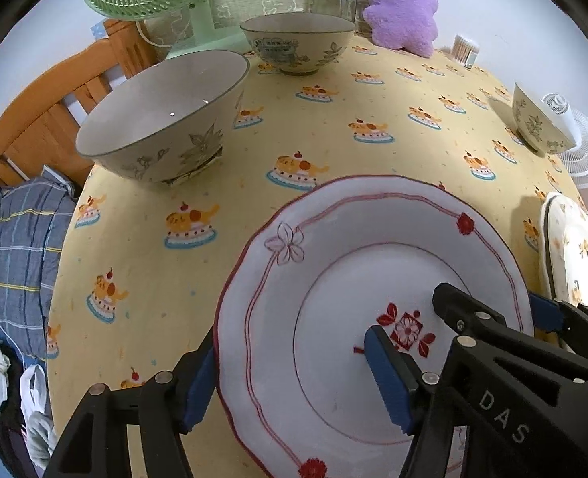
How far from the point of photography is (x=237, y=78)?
130mm

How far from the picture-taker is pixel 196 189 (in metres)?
0.17

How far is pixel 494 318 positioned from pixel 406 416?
0.189 feet

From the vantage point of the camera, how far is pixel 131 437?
9.0 cm

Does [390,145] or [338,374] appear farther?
[390,145]

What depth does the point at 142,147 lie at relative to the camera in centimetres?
9.9

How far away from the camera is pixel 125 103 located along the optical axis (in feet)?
0.47

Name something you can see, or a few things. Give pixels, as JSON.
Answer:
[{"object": "wooden chair", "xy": [52, 116]}]

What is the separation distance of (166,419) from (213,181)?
0.505 feet

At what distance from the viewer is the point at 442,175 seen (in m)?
0.17

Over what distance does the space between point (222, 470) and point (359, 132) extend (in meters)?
0.26

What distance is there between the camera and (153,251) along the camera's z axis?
0.480ft

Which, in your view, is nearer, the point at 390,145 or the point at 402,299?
the point at 402,299

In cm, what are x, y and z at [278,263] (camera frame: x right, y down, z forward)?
(-0.7, 1.1, 11.4)

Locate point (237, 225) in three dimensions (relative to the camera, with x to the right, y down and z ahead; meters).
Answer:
(-0.036, -0.009, 0.154)

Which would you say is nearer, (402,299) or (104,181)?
(402,299)

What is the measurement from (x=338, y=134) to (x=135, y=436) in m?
0.27

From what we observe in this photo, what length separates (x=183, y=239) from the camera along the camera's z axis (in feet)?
0.49
